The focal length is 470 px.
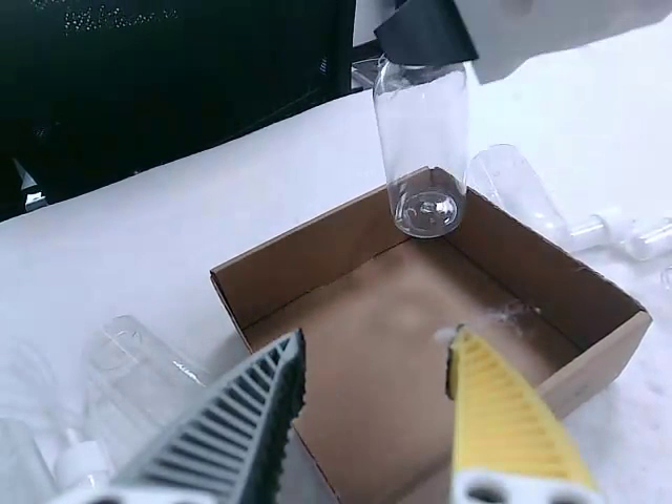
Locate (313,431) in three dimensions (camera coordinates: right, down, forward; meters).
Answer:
(-0.012, 0.093, 0.247)

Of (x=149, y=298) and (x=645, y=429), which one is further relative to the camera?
(x=149, y=298)

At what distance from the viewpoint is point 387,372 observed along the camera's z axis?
26.6 cm

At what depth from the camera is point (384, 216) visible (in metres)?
0.317

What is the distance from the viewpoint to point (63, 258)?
377 mm

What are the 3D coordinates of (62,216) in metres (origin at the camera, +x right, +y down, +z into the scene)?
(-0.241, -0.031, 0.420)

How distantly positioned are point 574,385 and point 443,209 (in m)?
0.099

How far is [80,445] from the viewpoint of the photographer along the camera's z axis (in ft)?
0.823

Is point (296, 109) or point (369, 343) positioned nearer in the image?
point (369, 343)

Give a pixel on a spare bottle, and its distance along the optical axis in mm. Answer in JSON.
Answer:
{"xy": [516, 188], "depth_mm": 371}

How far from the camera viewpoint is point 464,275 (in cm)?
31.0

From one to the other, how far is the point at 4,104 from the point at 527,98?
549mm

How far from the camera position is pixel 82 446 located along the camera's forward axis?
0.250 meters

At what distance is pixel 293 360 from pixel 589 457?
0.179 meters

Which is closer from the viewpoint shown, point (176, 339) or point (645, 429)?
point (645, 429)

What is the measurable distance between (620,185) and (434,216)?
23.9 cm

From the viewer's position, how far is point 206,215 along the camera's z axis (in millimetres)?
396

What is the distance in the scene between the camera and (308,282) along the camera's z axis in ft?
1.017
